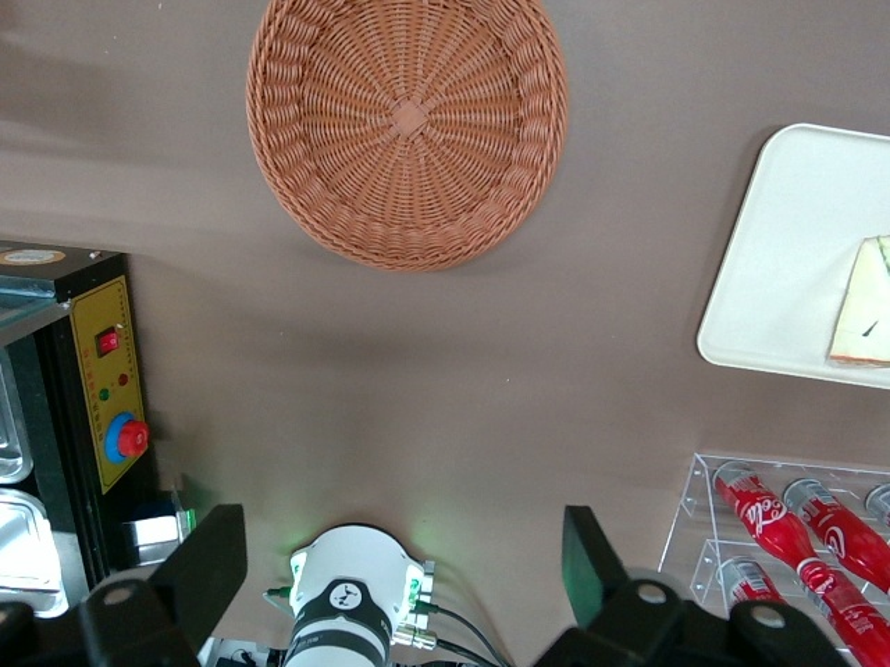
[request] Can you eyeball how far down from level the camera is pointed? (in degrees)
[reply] 68°
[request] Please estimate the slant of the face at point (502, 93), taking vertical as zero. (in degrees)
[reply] 89°
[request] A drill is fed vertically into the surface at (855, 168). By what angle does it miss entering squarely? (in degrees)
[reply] 1°
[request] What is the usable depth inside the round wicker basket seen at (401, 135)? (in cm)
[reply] 4.6 cm
